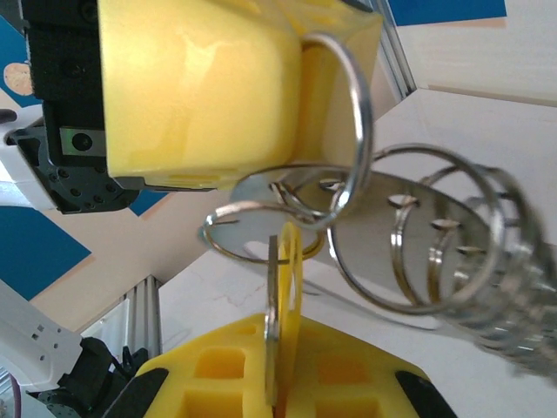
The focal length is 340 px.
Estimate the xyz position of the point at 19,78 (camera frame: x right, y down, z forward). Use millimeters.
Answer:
(-427, -216, 562)

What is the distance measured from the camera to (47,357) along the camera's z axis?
0.399 m

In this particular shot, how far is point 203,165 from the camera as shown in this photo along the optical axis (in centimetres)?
4.9

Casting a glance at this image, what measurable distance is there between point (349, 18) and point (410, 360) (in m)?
0.369

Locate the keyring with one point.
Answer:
(365,122)

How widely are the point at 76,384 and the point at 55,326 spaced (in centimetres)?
7.6

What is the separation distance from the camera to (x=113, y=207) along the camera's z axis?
0.697ft

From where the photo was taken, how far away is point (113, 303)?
0.773 metres

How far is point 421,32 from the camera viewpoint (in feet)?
2.134

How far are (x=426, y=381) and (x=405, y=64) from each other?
2.673ft

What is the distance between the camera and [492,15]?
503 millimetres

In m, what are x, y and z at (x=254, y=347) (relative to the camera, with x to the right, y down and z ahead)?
(-0.005, 0.029, 0.072)

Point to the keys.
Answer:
(418, 218)

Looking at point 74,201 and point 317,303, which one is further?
point 317,303

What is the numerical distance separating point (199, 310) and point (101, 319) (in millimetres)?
307

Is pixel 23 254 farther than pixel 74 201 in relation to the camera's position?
Yes

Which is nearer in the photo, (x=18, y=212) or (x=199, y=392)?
(x=199, y=392)

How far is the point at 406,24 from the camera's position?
26.46 inches

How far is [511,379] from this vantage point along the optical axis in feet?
0.971
